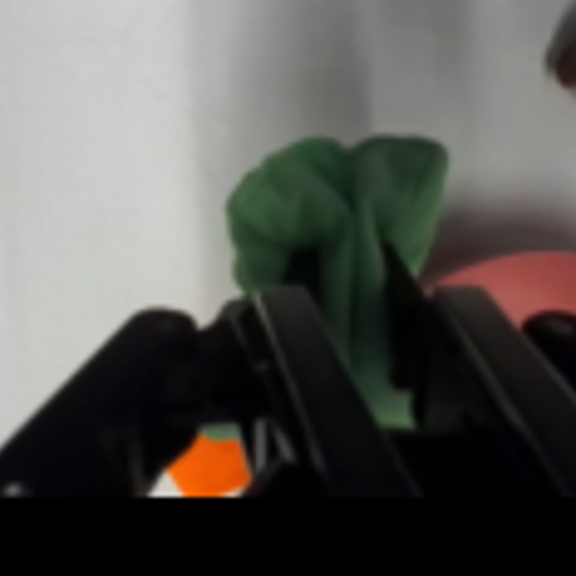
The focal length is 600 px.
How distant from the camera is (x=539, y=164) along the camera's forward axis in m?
0.344

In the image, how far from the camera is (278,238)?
144 millimetres

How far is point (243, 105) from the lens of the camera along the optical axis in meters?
0.336

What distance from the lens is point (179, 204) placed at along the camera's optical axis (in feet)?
1.168

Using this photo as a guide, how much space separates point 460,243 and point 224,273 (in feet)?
0.462

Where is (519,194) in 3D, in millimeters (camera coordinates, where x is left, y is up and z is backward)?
(-130, 54, -350)

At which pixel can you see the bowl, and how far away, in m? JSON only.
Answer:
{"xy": [563, 297], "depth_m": 0.354}

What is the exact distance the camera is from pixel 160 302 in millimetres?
377

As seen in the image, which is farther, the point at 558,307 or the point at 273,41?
the point at 558,307

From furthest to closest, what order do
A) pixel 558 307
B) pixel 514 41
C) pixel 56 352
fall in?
pixel 56 352, pixel 558 307, pixel 514 41

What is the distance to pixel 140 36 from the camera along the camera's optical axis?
32.4cm

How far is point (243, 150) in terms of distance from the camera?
1.131 ft

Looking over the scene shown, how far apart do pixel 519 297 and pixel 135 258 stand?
226 millimetres

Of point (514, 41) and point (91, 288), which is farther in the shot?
point (91, 288)

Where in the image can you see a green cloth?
(342, 233)

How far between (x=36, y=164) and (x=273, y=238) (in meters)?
0.264

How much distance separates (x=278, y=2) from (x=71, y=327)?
0.790 ft

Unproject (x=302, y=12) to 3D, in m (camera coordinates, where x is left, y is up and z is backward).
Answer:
(-0.009, 0.155, -0.319)

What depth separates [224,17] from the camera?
0.320 meters
